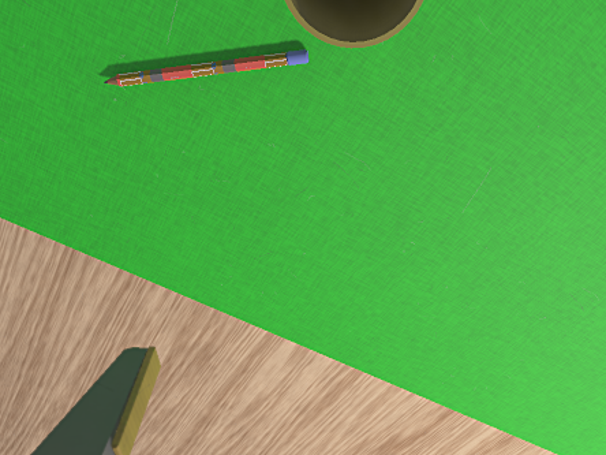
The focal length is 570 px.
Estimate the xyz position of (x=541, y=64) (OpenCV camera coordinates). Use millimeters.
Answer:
(167, -114, 396)

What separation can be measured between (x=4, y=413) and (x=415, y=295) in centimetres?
157.6

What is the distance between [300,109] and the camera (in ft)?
1.404

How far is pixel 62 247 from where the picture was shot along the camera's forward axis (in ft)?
4.278

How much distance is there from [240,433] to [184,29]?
58.70 inches

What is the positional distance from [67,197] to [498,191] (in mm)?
355

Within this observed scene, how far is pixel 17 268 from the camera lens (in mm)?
1347

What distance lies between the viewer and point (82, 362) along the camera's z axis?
152.9 centimetres

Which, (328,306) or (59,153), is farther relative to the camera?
(328,306)

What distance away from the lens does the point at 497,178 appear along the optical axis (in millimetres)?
450

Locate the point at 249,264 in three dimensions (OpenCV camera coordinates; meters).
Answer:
(-0.048, 0.034, 0.517)

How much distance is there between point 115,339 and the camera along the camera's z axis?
147.0 cm

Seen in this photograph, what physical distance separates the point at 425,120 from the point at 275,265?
186 millimetres

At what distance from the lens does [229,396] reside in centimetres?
158.4

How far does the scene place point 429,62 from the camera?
1.315ft
